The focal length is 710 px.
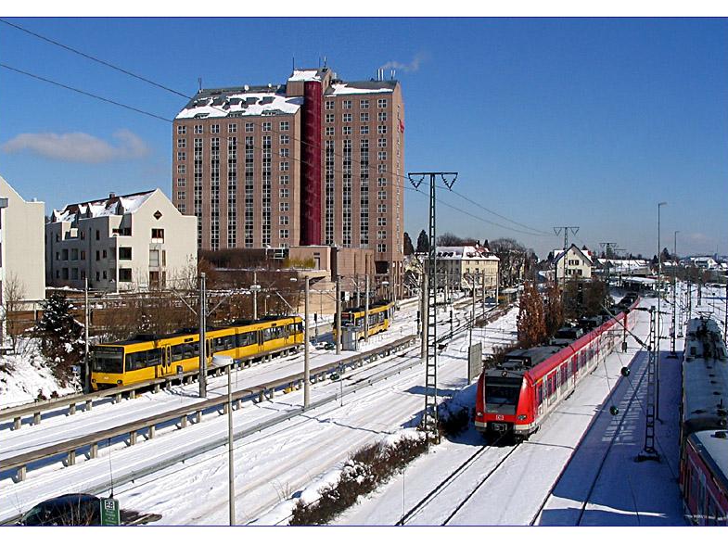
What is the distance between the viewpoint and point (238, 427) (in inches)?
795

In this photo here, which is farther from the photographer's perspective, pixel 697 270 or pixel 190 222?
pixel 697 270

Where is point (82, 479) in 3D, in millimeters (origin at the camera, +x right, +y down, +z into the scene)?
(-6161, 4519, 15496)

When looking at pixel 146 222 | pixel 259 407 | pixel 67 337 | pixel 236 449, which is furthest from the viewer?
pixel 146 222

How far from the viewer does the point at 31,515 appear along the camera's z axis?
12.0 meters

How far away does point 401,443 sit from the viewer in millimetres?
17531

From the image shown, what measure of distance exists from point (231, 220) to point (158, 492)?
65.4 meters

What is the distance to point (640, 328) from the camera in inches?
2050

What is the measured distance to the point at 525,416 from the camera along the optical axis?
18.8 meters

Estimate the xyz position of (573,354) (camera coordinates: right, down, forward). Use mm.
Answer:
(7663, 2983, 25917)

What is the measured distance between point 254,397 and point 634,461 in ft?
42.0

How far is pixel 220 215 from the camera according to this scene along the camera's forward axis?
257 feet

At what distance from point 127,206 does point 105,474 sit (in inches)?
1576

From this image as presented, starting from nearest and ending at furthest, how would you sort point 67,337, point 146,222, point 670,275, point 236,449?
point 236,449 → point 67,337 → point 146,222 → point 670,275

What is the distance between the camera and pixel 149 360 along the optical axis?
25.4m

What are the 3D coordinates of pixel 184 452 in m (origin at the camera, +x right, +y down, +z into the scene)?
(-4.31, 4.31, 17.00)

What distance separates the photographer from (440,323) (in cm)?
5190

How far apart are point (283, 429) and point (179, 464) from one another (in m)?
3.97

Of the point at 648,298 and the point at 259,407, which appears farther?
the point at 648,298

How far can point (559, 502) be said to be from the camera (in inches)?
558

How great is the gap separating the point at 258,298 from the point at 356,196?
34.5 m

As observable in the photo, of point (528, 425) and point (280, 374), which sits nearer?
point (528, 425)

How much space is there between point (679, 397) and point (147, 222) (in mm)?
37859
